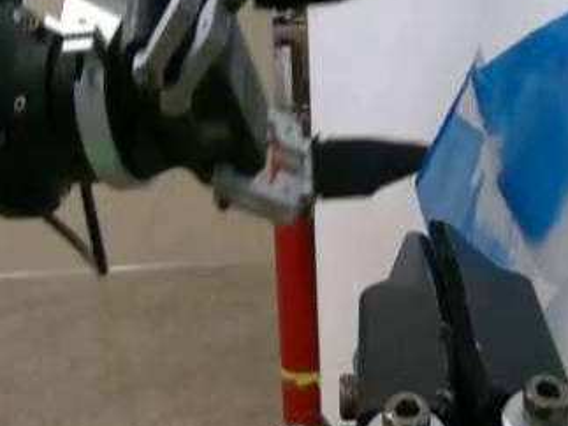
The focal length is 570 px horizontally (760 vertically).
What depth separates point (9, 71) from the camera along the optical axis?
244 mm

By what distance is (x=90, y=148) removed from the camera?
9.60 inches

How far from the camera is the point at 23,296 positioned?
198.6 centimetres

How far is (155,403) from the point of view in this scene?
127.2cm

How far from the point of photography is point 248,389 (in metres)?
1.301

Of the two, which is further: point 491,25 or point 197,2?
point 491,25

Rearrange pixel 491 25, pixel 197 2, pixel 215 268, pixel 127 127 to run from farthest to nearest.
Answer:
pixel 215 268, pixel 491 25, pixel 127 127, pixel 197 2

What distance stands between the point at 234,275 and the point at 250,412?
34.44 inches

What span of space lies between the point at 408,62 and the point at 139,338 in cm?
113.1

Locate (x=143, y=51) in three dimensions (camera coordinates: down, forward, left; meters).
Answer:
(-0.043, 0.219, 0.049)

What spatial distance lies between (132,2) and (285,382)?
0.952 meters

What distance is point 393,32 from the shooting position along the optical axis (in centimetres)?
70.9

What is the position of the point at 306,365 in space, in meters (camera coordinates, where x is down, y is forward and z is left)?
(0.219, 1.096, -0.047)

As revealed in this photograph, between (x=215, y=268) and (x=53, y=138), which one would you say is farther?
(x=215, y=268)

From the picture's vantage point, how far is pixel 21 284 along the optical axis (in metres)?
2.091

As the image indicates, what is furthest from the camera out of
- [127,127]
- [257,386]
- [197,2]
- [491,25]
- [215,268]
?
[215,268]

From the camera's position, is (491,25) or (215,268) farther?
(215,268)

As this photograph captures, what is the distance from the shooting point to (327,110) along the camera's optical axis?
3.025ft

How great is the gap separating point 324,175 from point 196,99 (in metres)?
0.081

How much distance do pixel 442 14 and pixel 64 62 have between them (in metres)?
0.462

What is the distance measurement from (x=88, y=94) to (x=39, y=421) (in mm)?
1163

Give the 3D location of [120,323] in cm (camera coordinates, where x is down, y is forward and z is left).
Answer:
(23.8, 171.5, 45.9)

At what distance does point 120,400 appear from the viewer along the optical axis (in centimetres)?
130.8
